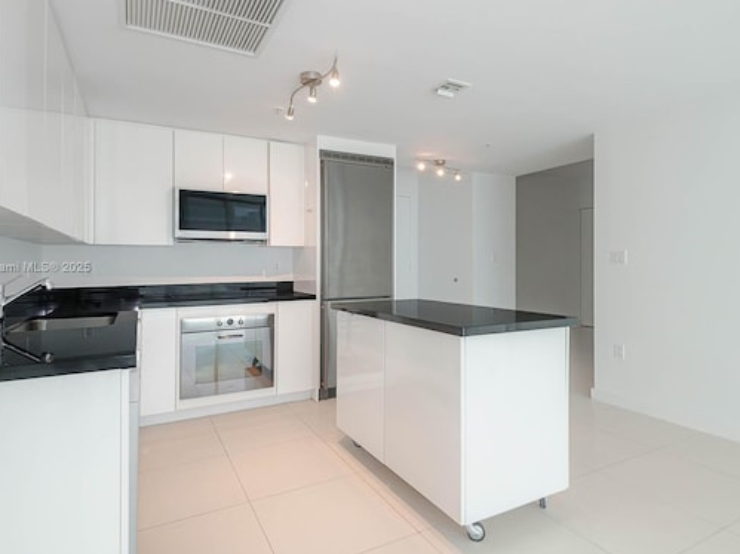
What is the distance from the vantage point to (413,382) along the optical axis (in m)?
2.07

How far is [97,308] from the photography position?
3.05 metres

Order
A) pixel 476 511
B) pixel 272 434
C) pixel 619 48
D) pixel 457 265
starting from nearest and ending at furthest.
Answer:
pixel 476 511 < pixel 619 48 < pixel 272 434 < pixel 457 265

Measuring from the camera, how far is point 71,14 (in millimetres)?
1887

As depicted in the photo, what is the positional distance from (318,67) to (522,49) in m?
1.09

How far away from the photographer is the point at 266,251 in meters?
4.23

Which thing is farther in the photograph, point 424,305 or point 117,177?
point 117,177

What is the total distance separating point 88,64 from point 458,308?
240cm

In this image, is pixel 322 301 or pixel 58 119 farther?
pixel 322 301

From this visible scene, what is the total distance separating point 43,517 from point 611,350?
147 inches

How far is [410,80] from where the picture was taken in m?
2.61

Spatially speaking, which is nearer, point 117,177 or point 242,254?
point 117,177

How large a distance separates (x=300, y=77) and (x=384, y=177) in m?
1.65

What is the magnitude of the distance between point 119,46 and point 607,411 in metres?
4.03

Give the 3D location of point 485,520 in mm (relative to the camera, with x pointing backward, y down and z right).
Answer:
(-2008, 1108, 527)

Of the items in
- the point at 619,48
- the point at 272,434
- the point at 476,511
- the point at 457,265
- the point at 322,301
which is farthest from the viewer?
the point at 457,265

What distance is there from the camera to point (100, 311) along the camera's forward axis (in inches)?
107

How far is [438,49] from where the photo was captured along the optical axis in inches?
87.2

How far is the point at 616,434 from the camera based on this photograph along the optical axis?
2.97 m

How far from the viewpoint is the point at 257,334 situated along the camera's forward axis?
3.56m

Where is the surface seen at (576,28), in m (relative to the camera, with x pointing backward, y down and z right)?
(-2.01, -1.16, 0.96)

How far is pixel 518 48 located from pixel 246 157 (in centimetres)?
239

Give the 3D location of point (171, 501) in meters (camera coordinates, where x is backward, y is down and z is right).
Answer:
(-2.18, 1.10, -0.97)
